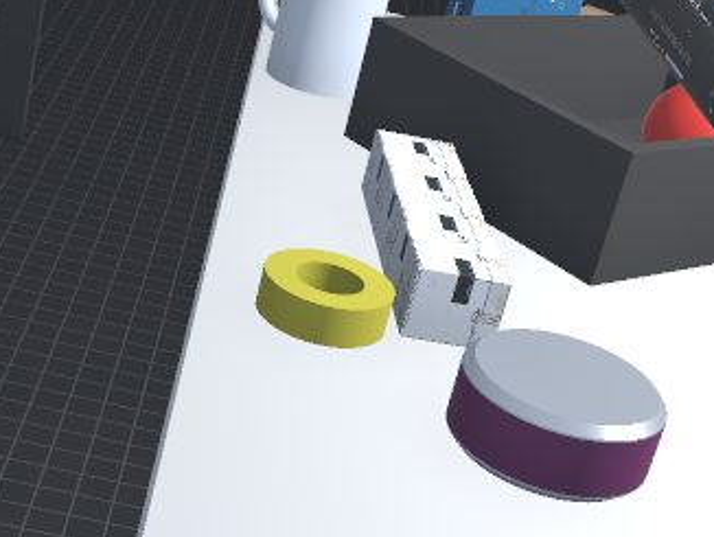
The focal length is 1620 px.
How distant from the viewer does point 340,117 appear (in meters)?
0.998

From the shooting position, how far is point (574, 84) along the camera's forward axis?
1.078 m

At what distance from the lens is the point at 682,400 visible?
2.442 feet

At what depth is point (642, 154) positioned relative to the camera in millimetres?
820

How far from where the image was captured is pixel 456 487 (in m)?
0.624

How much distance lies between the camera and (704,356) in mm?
796
